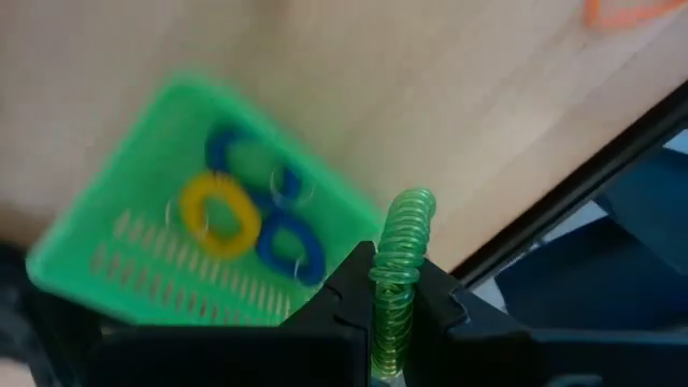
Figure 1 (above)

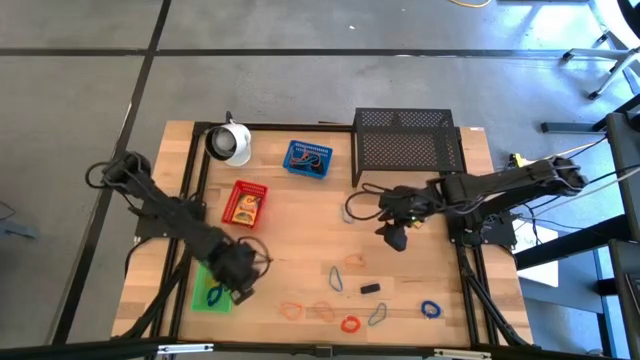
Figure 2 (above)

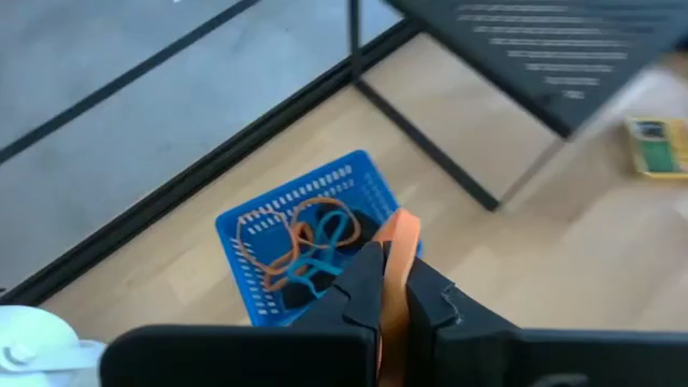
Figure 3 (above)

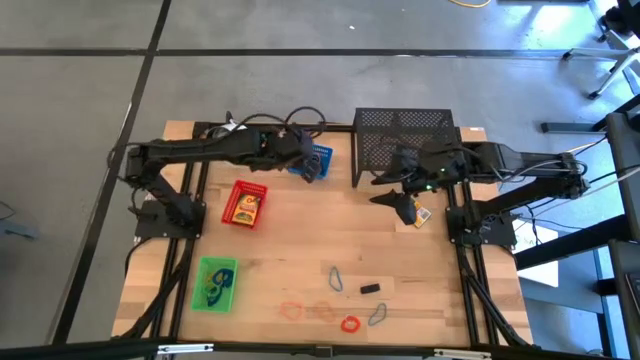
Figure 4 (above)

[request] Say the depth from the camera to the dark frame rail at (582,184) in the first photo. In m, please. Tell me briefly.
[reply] Somewhere near 0.238 m.
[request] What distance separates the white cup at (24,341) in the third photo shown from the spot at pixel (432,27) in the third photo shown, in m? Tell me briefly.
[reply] approx 0.371 m
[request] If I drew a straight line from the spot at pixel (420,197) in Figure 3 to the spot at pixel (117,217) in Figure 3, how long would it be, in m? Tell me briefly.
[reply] ~0.320 m
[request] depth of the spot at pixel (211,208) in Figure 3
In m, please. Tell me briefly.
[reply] It's 0.378 m away.
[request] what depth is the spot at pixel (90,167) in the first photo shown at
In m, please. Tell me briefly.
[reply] It's about 0.178 m away.
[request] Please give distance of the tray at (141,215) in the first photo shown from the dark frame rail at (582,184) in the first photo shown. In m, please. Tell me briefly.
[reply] Approximately 0.280 m.
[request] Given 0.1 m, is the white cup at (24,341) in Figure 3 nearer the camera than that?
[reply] no
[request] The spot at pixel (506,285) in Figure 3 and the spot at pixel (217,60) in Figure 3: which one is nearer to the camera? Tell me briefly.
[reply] The spot at pixel (506,285) in Figure 3, I think.
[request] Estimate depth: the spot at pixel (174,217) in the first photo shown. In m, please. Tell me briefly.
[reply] 0.197 m.
